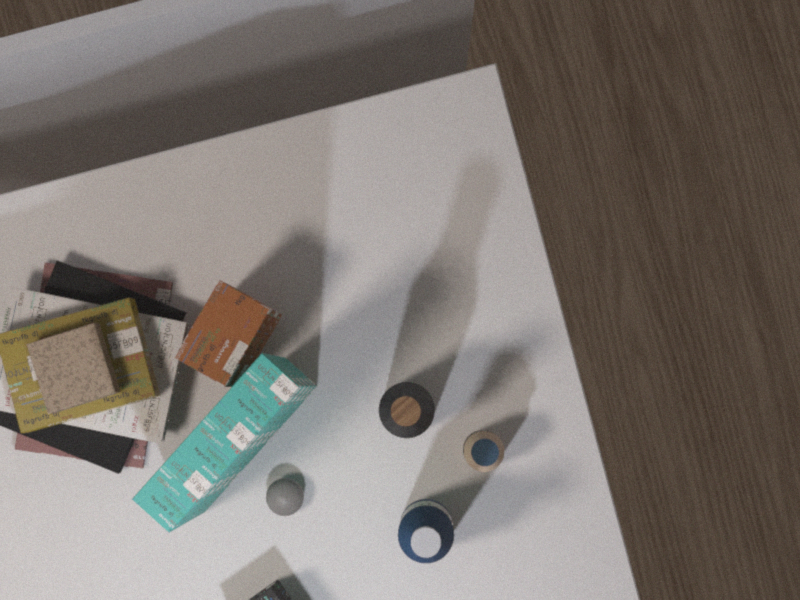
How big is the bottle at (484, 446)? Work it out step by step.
Physical size ≈ 4.5 cm
Edge pixels: (484, 430), (484, 471)
Apparent size = 471 - 430 = 41 px
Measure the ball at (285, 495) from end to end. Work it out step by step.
Physical size ≈ 4.1 cm
Edge pixels: (285, 478), (285, 515)
Apparent size = 515 - 478 = 37 px
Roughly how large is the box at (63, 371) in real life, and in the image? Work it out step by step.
Physical size ≈ 8.0 cm
Edge pixels: (37, 379), (109, 357)
Apparent size = √((109 - 37)² + (379 - 357)²) = 75 px
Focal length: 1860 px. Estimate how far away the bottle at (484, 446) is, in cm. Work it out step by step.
Distance from the camera = focal length · physical size / apparent size = 1860 · 4.5 / 41 = 204.1 cm
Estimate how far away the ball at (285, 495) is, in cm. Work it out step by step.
Distance from the camera = focal length · physical size / apparent size = 1860 · 4.1 / 37 = 206.1 cm
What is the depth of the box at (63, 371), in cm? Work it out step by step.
Distance from the camera = focal length · physical size / apparent size = 1860 · 8.0 / 75 = 198.4 cm
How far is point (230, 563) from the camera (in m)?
2.105
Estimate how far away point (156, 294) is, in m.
2.108
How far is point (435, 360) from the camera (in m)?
2.112
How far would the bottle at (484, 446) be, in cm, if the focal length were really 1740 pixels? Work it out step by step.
Distance from the camera = focal length · physical size / apparent size = 1740 · 4.5 / 41 = 191.0 cm
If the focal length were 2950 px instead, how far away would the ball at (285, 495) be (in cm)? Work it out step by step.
Distance from the camera = focal length · physical size / apparent size = 2950 · 4.1 / 37 = 326.9 cm
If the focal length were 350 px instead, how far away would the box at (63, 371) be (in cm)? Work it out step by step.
Distance from the camera = focal length · physical size / apparent size = 350 · 8.0 / 75 = 37.3 cm
